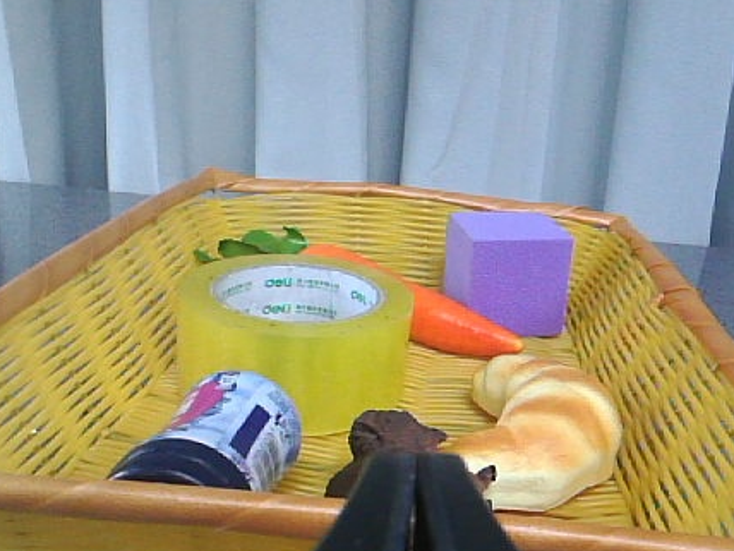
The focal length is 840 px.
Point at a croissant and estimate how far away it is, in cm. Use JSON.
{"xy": [553, 440], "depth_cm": 31.9}
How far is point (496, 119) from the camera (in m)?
0.71
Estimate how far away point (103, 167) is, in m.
0.77
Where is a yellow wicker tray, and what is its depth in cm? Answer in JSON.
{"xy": [4, 414], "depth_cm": 29.1}
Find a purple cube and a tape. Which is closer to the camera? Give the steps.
Purple cube: pixel (508, 260), depth ≈ 47.2 cm
Tape: pixel (321, 325), depth ≈ 36.5 cm
Compare the depths: 36.5 < 47.2
Closer to the camera: tape
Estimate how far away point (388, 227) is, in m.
0.56
